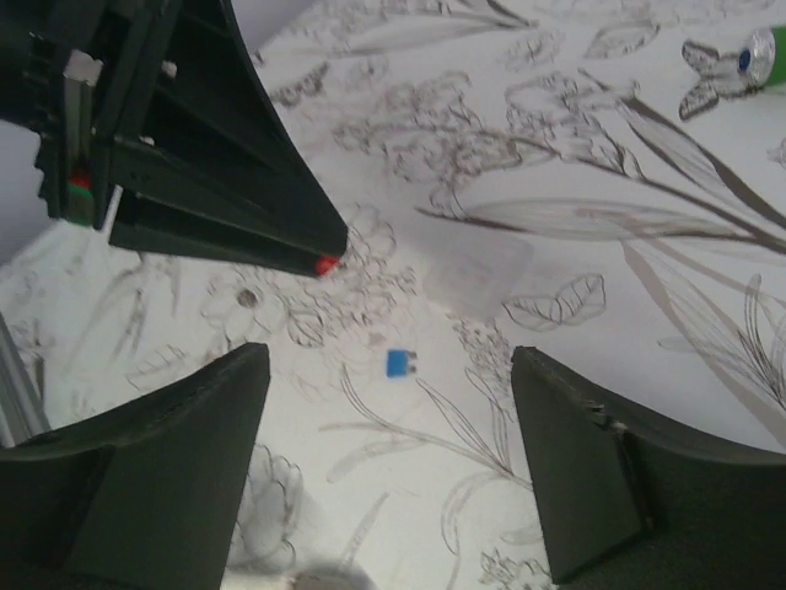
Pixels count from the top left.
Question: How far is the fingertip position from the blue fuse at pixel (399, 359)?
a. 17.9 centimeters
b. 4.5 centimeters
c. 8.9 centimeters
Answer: a. 17.9 centimeters

